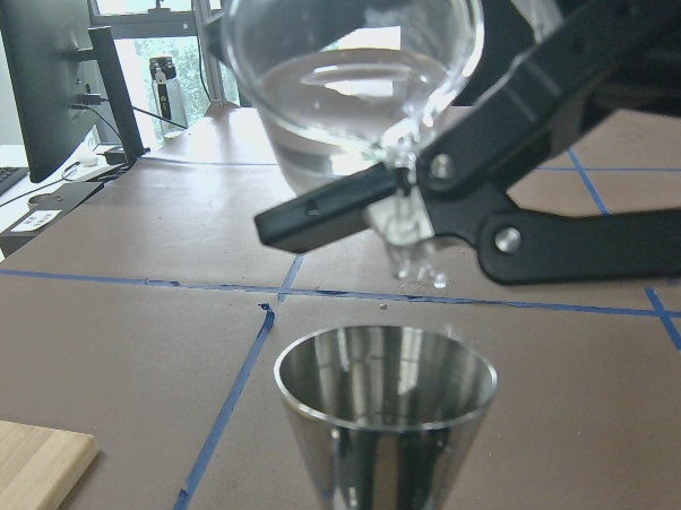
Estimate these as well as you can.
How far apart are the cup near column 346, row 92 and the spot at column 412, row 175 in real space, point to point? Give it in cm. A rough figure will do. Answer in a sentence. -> Going straight from the cup near column 346, row 92 to the spot at column 412, row 175 covers 4 cm.
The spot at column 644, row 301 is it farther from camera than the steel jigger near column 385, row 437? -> Yes.
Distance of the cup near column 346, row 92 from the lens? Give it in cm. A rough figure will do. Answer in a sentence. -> From the viewpoint of this photo, the cup near column 346, row 92 is 15 cm away.
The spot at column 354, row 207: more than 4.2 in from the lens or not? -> Yes.
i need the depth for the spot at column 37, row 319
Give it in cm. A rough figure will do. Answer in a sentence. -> The camera is separated from the spot at column 37, row 319 by 58 cm.
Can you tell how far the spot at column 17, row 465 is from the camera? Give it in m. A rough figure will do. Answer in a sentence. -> Looking through the camera, the spot at column 17, row 465 is about 0.39 m away.
